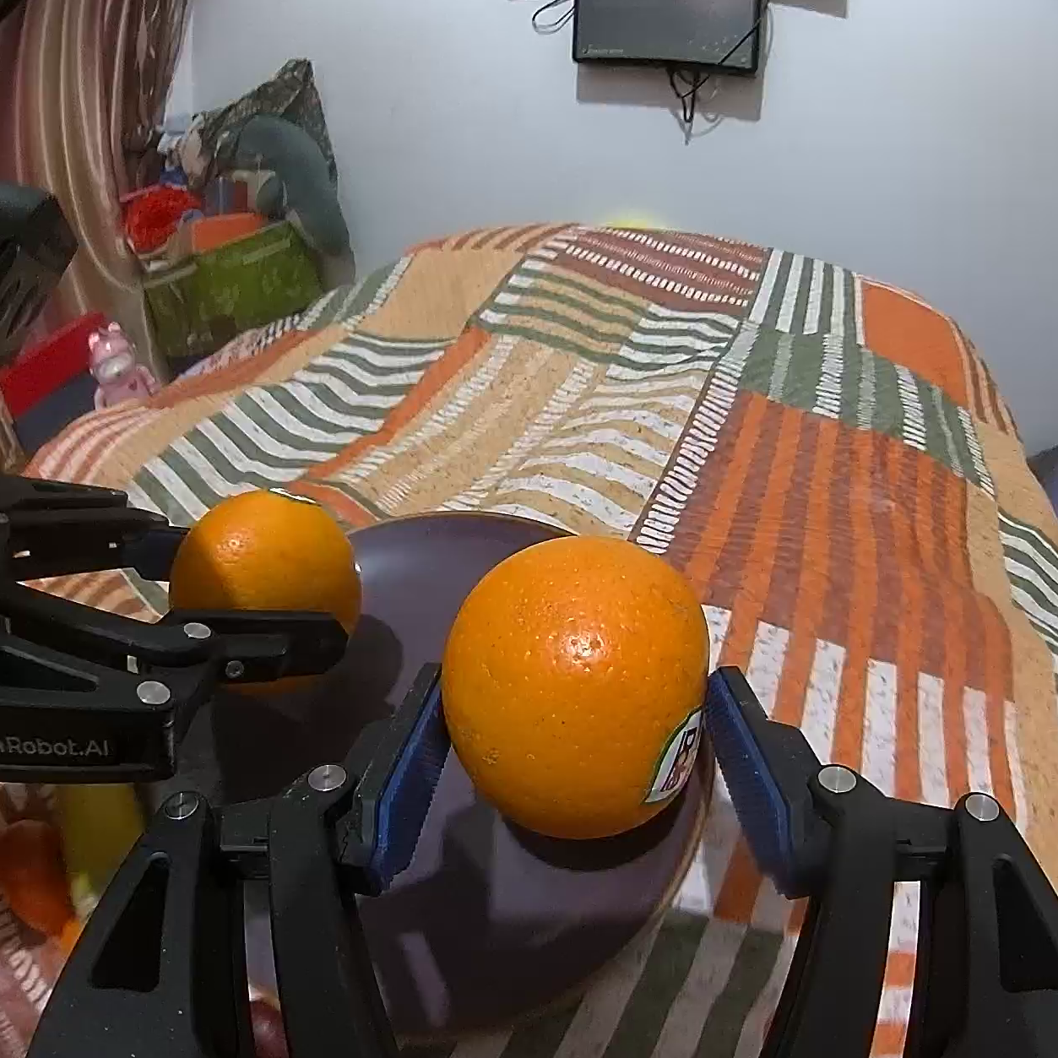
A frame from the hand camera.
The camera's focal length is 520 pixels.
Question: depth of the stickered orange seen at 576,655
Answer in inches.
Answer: Roughly 3.7 inches.

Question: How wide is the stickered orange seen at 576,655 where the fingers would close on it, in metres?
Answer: Best guess: 0.053 metres.

